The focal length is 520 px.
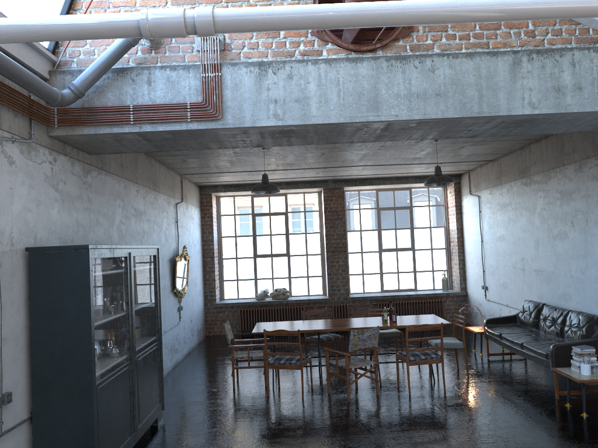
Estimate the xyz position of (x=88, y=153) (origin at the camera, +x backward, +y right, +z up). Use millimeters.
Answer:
(-6222, -2530, 846)

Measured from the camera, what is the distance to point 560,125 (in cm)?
587

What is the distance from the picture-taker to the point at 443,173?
1323 cm

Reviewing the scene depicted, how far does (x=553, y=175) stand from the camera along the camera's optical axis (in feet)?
28.4

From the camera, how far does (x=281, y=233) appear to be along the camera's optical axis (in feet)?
47.0

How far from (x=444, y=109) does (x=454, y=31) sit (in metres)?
0.87

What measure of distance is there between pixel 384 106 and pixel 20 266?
12.3 feet

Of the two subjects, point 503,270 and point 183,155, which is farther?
point 503,270

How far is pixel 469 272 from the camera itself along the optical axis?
1315 centimetres

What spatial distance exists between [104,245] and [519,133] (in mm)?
4845

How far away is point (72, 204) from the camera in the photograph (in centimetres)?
574

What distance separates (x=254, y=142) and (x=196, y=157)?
3.60 meters

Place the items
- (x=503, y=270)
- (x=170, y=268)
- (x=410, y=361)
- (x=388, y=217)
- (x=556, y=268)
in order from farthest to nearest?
(x=388, y=217), (x=503, y=270), (x=170, y=268), (x=556, y=268), (x=410, y=361)

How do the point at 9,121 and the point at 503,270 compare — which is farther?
the point at 503,270

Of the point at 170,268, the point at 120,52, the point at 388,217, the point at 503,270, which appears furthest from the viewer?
the point at 388,217

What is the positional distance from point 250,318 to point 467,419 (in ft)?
25.2

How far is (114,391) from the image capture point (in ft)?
16.9

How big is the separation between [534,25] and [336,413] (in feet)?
16.8

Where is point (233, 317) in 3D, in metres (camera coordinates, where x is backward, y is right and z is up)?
(-13.43, -1.70, -2.43)

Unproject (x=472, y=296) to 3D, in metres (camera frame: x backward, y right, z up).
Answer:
(-13.05, 4.36, -1.83)

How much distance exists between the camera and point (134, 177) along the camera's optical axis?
8.02 metres

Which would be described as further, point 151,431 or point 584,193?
point 584,193

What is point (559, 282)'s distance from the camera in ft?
28.3
